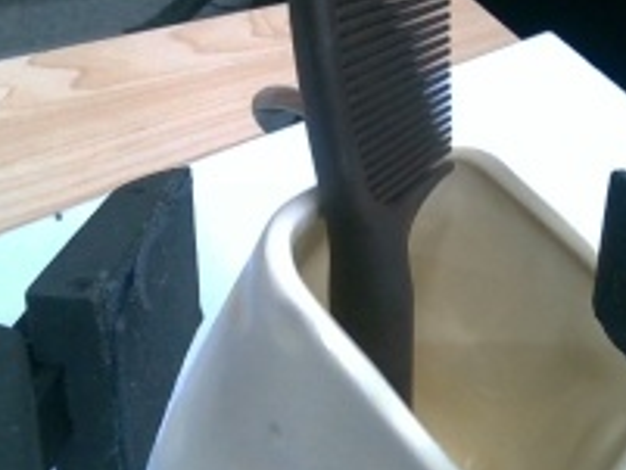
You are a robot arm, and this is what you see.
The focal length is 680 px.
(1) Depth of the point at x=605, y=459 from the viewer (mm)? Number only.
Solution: 150
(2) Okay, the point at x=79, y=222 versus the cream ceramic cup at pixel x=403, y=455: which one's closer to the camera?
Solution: cream ceramic cup at pixel x=403, y=455
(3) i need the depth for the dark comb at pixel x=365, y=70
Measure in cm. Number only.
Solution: 10.7
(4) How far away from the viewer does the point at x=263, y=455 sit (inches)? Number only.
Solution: 5.6
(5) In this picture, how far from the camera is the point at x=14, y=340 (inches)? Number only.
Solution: 2.8
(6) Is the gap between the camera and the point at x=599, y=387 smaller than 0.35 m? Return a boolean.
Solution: True
